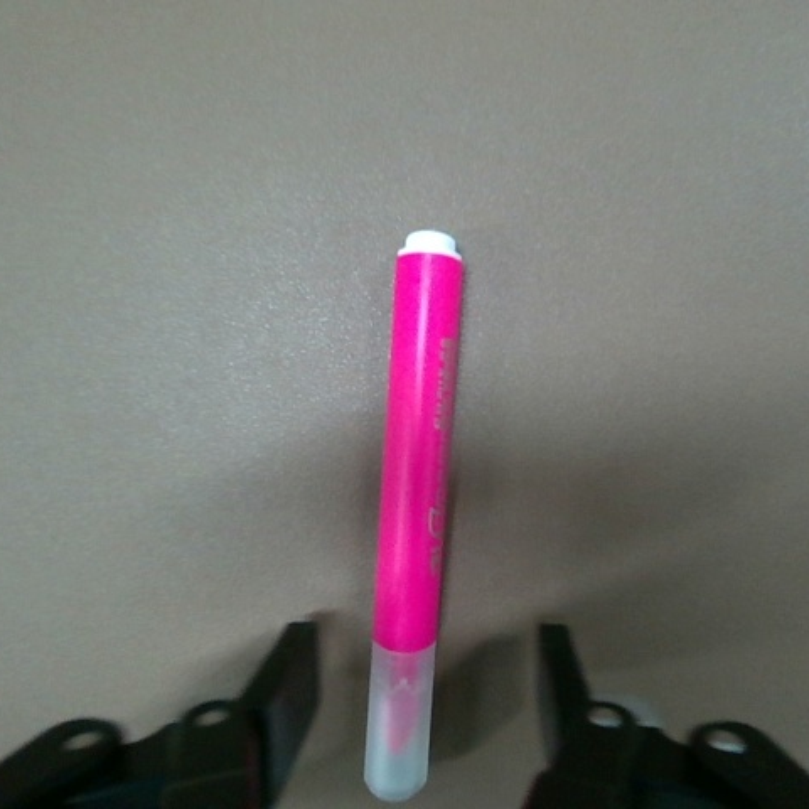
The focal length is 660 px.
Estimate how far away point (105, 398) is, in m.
0.153
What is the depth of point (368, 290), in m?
0.154
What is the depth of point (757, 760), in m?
0.101
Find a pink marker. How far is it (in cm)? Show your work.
Pixel: (430, 270)
Edges: (379, 513), (444, 518)
Apparent size = sqrt((444 - 379)^2 + (518 - 513)^2) = 65 px
Actual size: about 1.5 cm
Depth = focal length * actual size / apparent size = 660 * 1.5 / 65 = 15.2 cm
